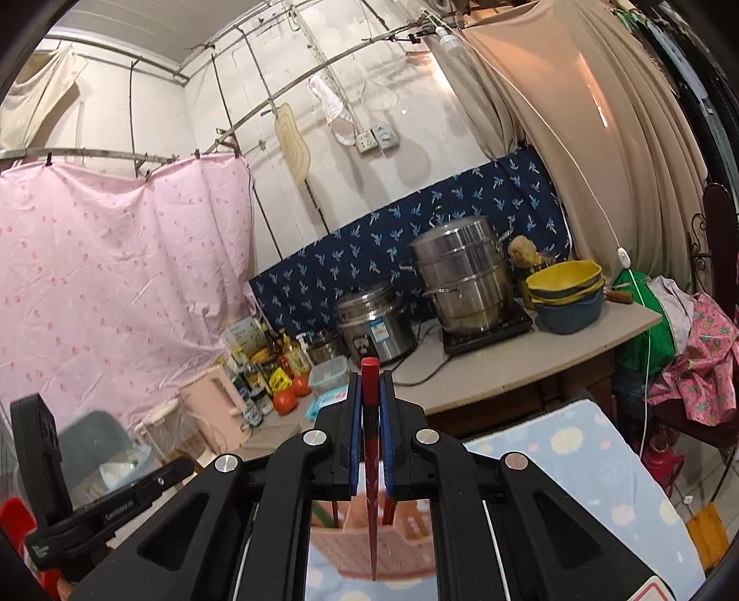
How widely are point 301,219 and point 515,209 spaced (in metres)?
0.965

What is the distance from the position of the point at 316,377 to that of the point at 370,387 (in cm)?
89.7

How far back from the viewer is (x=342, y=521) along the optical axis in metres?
0.309

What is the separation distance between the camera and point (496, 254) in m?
0.762

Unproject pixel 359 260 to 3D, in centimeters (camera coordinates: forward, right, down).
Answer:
(119.3, -5.0, -21.2)

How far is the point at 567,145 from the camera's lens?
0.723 meters

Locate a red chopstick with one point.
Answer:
[371,463]

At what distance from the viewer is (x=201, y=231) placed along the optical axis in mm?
1053

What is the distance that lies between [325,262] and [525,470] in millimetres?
1225

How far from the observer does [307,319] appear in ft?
4.467

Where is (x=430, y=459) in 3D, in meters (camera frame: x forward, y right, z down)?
(0.069, 0.016, 0.040)

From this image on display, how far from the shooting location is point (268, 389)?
1.015 meters

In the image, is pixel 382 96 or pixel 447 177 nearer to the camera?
pixel 382 96

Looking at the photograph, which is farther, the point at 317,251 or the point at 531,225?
the point at 317,251

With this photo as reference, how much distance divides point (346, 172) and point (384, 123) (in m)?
0.296

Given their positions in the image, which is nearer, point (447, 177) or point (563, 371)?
point (563, 371)

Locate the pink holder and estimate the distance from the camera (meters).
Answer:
(393, 541), 0.239 meters

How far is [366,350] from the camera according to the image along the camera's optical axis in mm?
964

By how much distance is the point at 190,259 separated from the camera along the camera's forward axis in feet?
3.368
